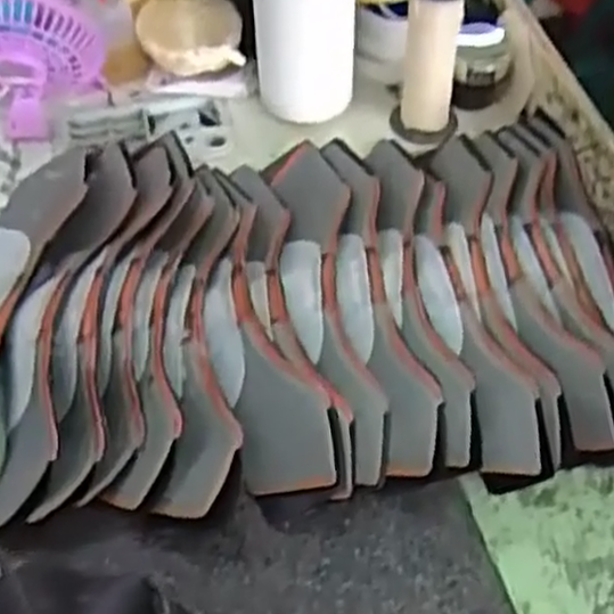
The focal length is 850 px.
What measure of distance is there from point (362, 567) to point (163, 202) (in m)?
0.317

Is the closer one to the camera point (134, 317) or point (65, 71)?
point (134, 317)

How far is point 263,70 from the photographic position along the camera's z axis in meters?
0.740

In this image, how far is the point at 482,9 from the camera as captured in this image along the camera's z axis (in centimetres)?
78.6

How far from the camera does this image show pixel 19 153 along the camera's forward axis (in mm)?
741

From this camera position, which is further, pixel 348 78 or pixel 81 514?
pixel 348 78

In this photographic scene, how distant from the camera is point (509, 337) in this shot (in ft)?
1.925

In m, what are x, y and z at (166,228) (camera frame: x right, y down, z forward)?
(-0.105, -0.059, 0.656)

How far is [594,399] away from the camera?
21.88 inches

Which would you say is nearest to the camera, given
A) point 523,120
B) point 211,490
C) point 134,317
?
point 211,490

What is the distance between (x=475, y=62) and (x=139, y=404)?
406mm

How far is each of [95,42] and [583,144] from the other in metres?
0.399

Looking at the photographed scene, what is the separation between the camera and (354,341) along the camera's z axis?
59.2 cm

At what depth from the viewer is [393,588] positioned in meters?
0.504

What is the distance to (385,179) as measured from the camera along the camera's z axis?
0.725m

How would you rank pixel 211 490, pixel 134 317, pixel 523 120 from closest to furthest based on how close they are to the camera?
1. pixel 211 490
2. pixel 134 317
3. pixel 523 120

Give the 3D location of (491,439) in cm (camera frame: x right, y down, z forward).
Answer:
(11.8, 8.5, 53.8)

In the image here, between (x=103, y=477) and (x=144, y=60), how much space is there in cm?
39.3

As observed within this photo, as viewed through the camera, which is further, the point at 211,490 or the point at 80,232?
the point at 80,232

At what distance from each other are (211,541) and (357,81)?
0.459m

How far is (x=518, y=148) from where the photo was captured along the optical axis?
72.2 cm

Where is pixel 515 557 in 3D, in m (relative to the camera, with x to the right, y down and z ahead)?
(0.134, 0.161, 0.539)

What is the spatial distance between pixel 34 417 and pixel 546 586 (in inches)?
13.87
